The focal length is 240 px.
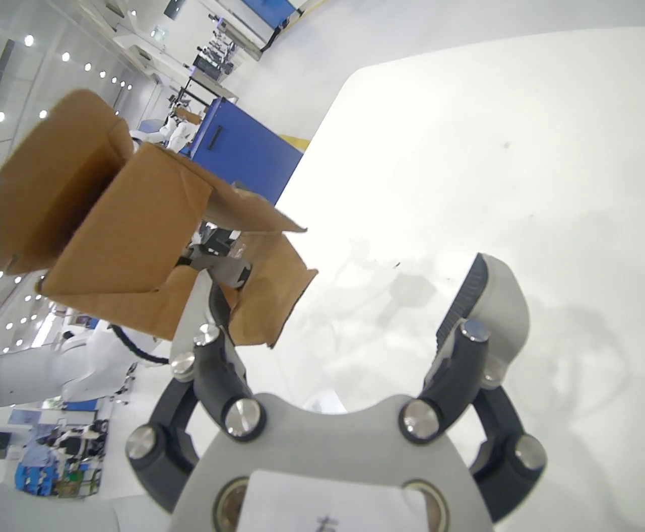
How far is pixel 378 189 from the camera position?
0.43 m

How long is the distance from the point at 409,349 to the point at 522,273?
149 mm

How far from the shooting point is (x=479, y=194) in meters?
0.30

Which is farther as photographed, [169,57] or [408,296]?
[169,57]

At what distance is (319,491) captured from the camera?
44 mm

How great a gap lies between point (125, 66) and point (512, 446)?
725.1 centimetres

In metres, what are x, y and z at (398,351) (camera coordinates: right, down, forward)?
(0.088, 0.124, 0.309)

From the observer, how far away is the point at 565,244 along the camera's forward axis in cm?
22.9

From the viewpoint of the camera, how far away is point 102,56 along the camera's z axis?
13.811 ft

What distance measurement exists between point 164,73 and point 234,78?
4.531ft

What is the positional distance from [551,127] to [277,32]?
566.8 centimetres

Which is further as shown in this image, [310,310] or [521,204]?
[310,310]

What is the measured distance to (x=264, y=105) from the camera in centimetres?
348.4

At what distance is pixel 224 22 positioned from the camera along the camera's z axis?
158.51 inches

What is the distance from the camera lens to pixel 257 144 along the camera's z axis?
1366 millimetres

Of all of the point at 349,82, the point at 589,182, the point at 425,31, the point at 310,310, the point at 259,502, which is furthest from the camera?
the point at 425,31

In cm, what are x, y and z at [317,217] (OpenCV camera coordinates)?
(-2.7, -8.1, 53.5)

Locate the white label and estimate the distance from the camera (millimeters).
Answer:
(327, 509), 41 millimeters
